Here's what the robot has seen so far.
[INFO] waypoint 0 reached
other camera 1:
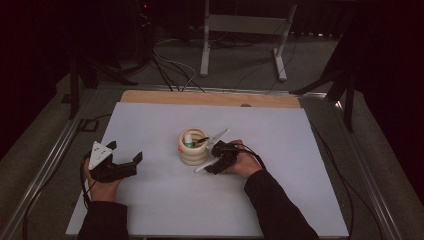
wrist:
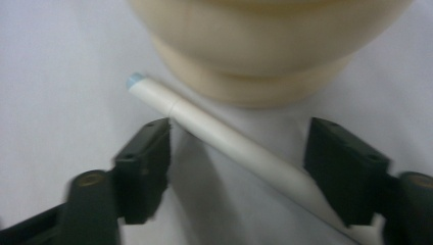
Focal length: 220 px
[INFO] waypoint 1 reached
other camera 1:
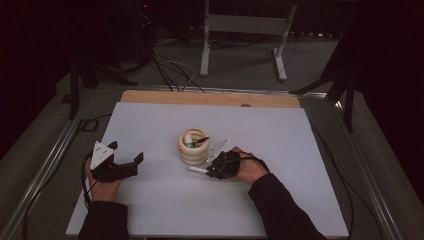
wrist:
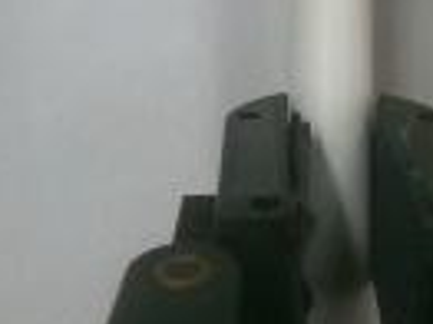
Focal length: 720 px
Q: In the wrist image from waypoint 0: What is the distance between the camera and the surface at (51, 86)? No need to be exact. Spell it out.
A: One hundred twenty-two millimetres.
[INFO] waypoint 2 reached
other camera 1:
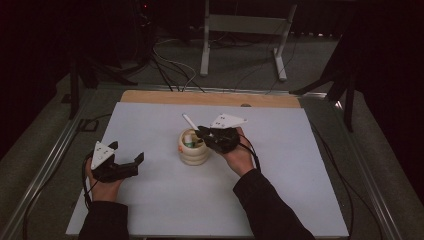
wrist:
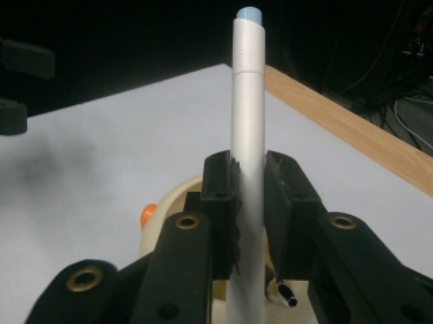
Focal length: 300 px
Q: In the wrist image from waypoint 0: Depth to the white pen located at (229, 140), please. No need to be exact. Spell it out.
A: One hundred one millimetres.
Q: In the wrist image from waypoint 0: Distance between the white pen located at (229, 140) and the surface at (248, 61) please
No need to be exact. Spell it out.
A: Forty-six millimetres.
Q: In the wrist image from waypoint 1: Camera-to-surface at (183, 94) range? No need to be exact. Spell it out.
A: One hundred thirty-eight millimetres.
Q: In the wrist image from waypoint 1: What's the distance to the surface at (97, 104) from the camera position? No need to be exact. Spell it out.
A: One hundred thirty-eight millimetres.
